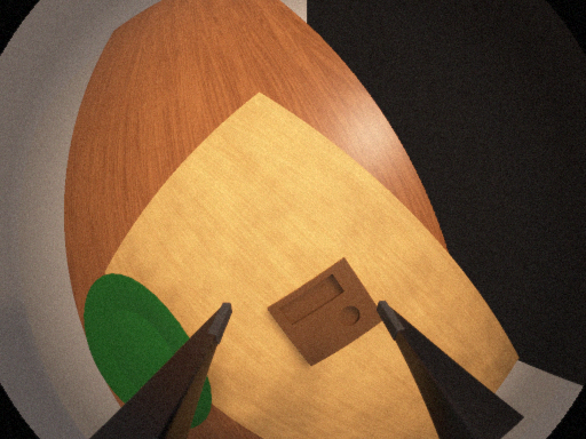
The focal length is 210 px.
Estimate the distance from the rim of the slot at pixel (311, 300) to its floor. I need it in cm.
About 0.6 centimeters
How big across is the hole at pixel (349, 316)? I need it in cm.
About 2.4 centimeters
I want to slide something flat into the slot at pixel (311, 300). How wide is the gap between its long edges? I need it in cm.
About 2.4 centimeters
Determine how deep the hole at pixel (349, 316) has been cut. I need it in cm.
About 0.6 centimeters
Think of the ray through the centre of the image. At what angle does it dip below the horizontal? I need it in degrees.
About 81 deg
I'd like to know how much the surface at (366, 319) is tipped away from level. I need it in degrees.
About 0 deg
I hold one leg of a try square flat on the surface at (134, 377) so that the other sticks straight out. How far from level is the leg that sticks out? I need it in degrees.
About 89 deg
